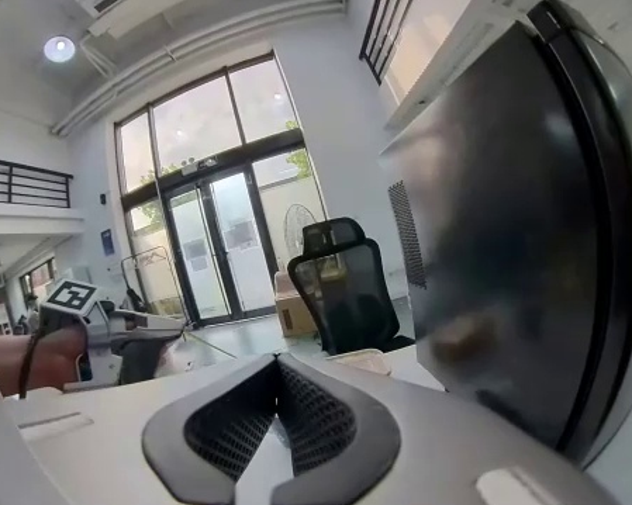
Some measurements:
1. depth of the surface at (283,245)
313.7 cm, roughly.
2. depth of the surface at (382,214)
287.2 cm, roughly.
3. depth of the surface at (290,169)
307.2 cm, roughly.
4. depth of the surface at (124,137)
286.2 cm, roughly.
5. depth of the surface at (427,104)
265.8 cm, roughly.
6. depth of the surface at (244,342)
244.6 cm, roughly.
